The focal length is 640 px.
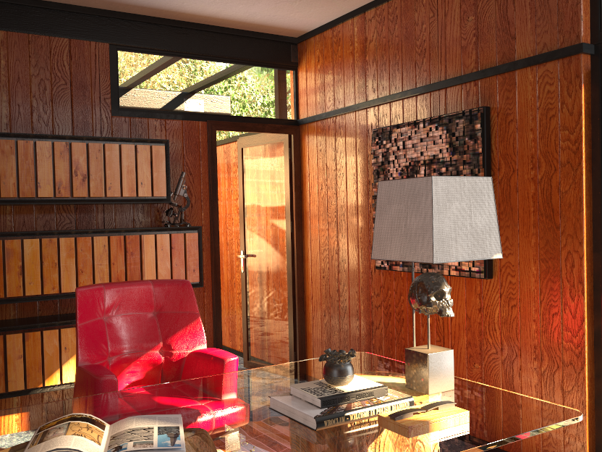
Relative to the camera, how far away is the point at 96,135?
4048 millimetres

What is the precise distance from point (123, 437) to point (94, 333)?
3.97 feet

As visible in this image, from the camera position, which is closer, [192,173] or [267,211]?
[192,173]

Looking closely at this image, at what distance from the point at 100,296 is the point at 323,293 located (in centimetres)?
196

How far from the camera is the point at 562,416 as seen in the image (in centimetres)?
190

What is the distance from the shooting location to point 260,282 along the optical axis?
5.18m

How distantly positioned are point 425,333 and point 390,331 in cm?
32

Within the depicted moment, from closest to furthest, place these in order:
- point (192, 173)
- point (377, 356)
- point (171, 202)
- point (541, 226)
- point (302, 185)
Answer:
1. point (377, 356)
2. point (541, 226)
3. point (171, 202)
4. point (192, 173)
5. point (302, 185)

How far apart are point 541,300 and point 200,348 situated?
163 cm

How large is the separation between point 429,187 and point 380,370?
86 centimetres

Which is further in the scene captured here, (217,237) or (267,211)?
(267,211)

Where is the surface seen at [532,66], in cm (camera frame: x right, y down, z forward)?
(109, -75, 303)

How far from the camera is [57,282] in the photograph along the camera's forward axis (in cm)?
362

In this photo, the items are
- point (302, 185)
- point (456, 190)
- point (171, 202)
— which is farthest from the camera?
point (302, 185)

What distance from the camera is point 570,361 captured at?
2890 millimetres

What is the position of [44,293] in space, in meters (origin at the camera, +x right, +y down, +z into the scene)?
(-1.43, 0.37, 3.58)

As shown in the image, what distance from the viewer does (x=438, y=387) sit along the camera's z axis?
7.16 feet

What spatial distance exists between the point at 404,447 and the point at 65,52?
3.28 m

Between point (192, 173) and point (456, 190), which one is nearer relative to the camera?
point (456, 190)

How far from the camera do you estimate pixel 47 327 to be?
362 cm

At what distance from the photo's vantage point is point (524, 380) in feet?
10.2

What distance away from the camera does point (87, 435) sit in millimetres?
1739

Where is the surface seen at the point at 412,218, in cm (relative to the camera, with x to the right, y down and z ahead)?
(36, -2, 208)
